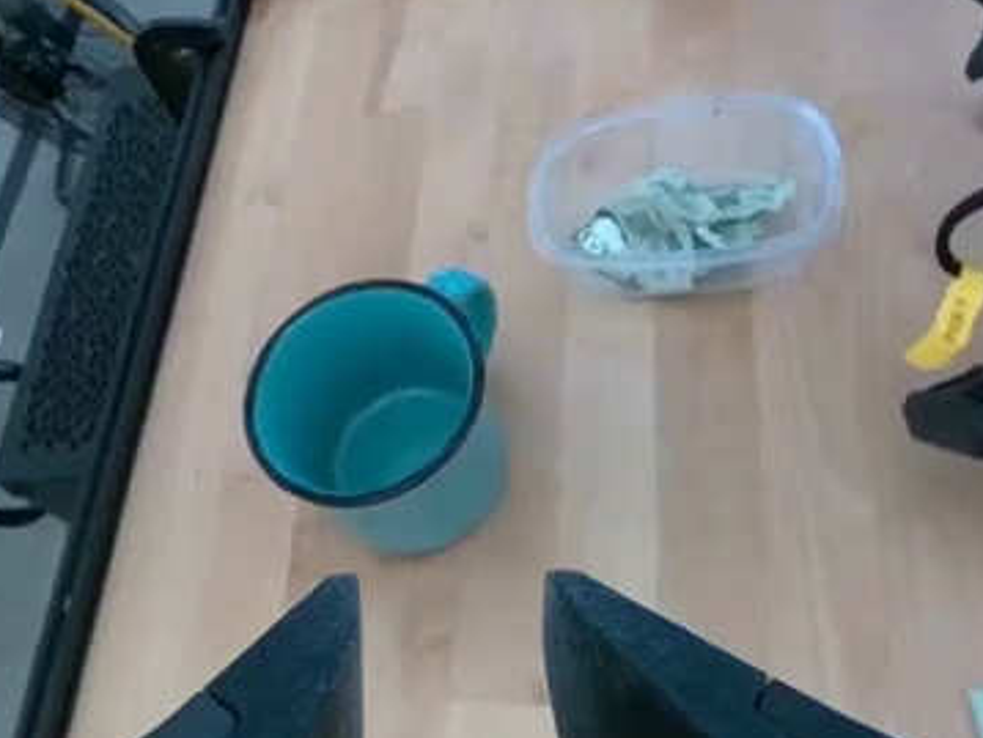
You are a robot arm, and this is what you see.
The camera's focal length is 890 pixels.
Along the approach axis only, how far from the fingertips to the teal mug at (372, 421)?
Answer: 36.1 centimetres.
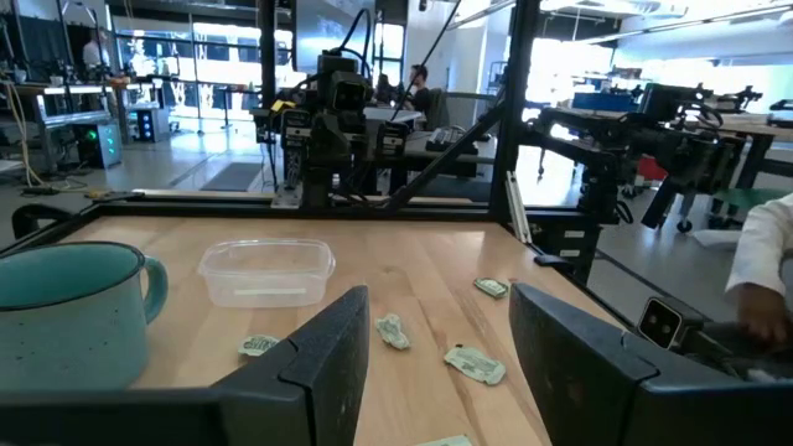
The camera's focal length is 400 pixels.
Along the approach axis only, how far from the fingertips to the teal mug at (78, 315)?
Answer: 13.5 centimetres.
